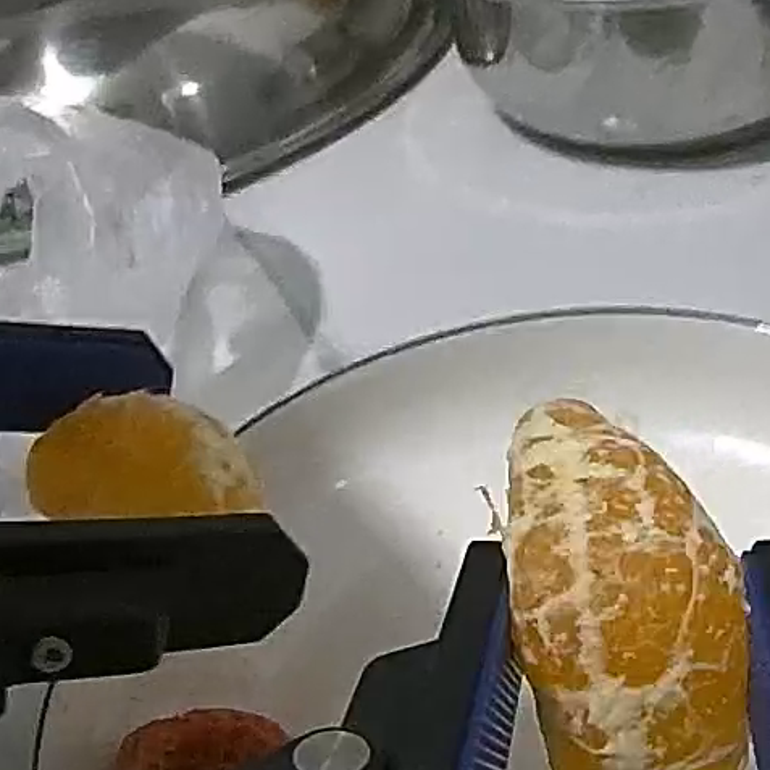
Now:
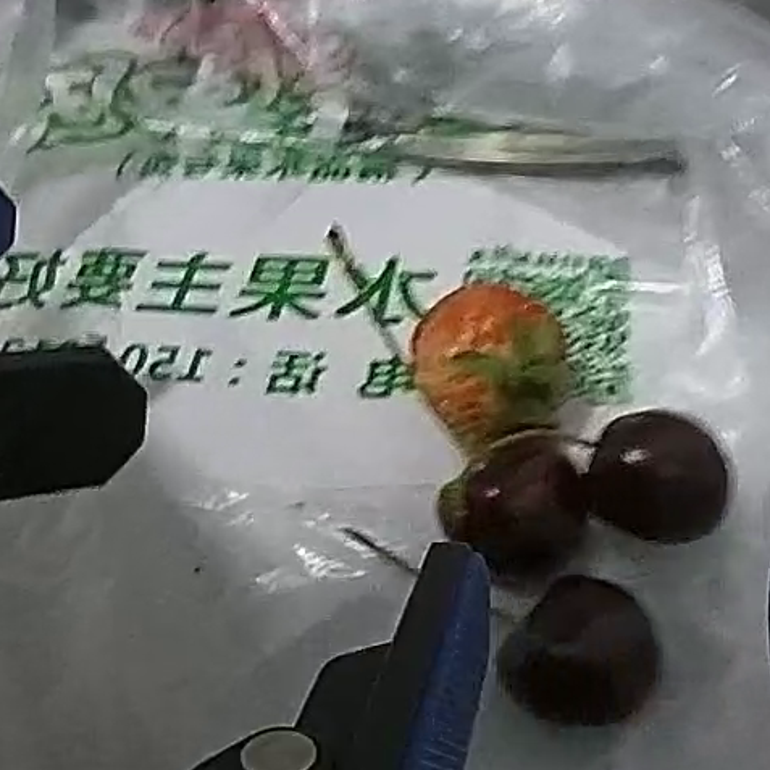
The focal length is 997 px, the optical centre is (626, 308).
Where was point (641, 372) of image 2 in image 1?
hidden
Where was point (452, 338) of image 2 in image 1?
out of view
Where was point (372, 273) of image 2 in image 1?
out of view
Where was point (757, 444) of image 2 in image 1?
hidden
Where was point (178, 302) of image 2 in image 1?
out of view
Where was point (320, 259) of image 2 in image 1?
out of view
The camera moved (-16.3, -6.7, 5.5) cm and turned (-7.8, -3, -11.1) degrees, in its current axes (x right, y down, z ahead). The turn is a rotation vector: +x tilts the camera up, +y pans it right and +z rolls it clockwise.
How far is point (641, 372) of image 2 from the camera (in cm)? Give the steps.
In image 1: hidden, so can't triangulate
Depth by eye ≈ 22.1 cm
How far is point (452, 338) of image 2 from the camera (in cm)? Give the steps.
In image 1: out of view, so can't triangulate
Depth by eye ≈ 18.8 cm
